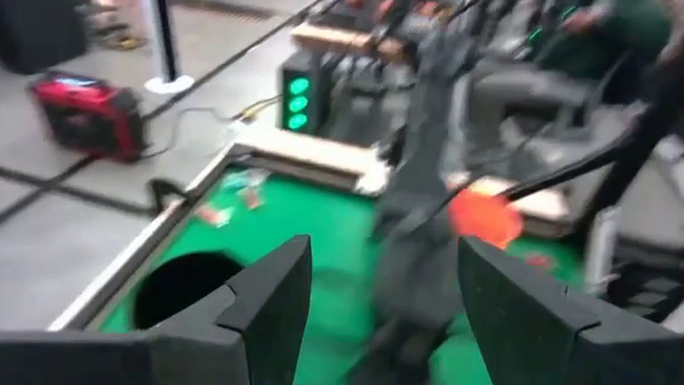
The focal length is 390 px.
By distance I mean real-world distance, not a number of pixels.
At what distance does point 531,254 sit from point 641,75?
1666mm

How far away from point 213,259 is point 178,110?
2.478 metres

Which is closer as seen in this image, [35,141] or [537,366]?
[537,366]

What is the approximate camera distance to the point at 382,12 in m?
1.896

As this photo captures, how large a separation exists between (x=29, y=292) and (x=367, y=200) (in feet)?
4.780

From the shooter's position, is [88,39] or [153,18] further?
[88,39]

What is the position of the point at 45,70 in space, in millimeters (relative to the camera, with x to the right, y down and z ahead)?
(-2225, -918, 2953)

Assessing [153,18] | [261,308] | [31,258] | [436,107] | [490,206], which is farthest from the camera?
[153,18]

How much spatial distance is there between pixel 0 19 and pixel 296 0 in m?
3.353

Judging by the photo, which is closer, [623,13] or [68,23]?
[623,13]

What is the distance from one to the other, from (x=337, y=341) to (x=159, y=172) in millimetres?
1900

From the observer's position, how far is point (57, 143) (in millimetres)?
2254

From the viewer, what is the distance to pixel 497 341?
0.083 metres

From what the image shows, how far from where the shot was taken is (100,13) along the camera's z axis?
12.377 ft

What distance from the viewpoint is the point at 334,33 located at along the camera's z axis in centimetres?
170.2

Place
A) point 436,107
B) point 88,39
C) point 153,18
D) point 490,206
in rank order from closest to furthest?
point 436,107 < point 490,206 < point 153,18 < point 88,39

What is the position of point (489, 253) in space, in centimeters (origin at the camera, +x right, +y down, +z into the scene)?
(3.5, 1.4, 9.0)

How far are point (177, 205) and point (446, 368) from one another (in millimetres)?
525

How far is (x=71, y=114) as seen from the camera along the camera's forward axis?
2.021m

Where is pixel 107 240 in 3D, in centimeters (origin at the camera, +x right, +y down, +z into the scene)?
(-102.9, 20.9, 173.9)

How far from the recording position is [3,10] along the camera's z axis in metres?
2.584

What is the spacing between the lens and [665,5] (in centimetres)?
165.3

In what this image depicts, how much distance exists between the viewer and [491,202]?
65.2 centimetres
